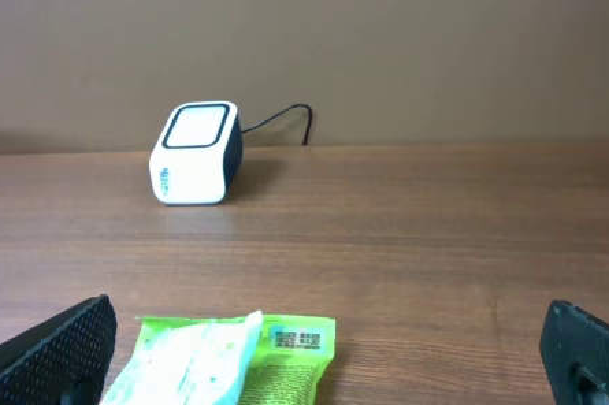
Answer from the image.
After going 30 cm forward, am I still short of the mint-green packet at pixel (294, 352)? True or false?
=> false
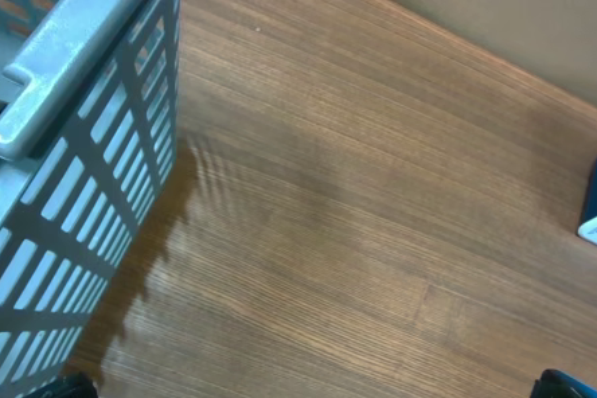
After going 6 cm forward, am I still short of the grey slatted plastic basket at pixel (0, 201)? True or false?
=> false
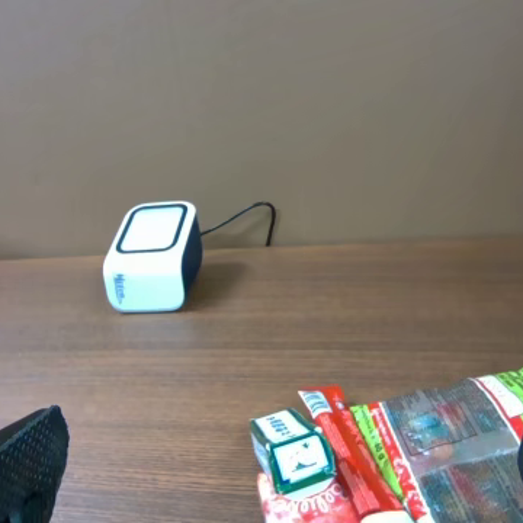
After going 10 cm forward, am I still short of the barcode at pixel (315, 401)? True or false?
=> true
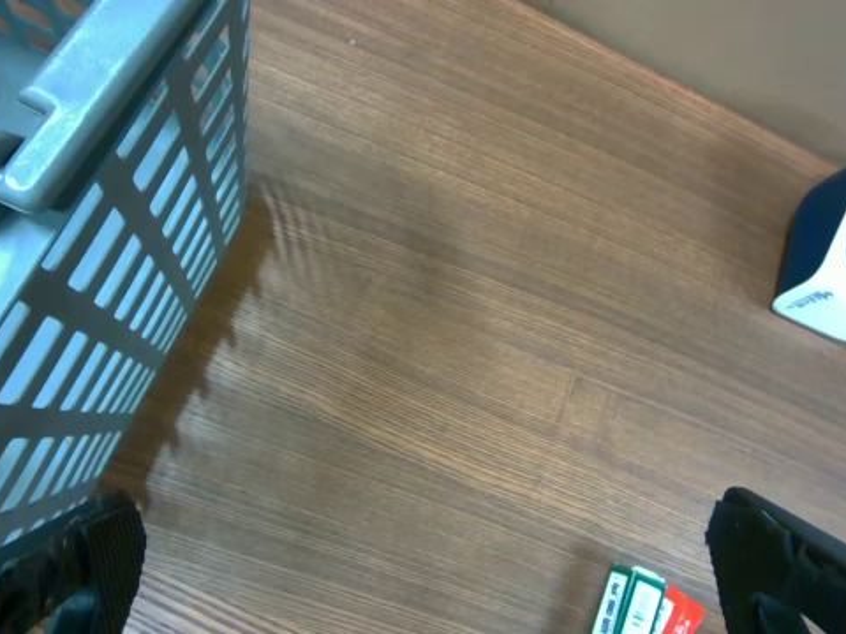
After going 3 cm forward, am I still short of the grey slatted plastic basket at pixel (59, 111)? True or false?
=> true
